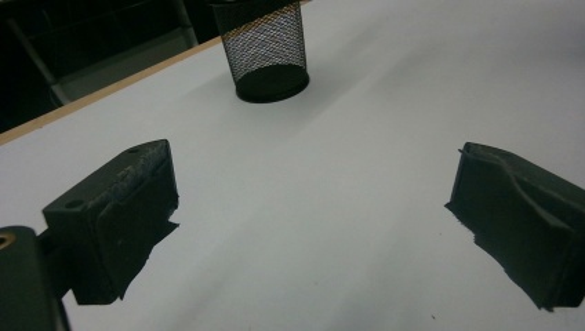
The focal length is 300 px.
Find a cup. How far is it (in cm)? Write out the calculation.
Pixel: (266, 47)
Opposite edges: (226, 53), (304, 44)
Apparent span = sqrt((304 - 226)**2 + (53 - 44)**2) = 79 px
Physical span ~ 7.9 cm
Distance from the camera = focal length * physical span / apparent span = 300 * 7.9 / 79 = 30.0 cm
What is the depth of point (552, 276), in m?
0.06
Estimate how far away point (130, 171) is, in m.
0.07
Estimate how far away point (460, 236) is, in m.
0.16
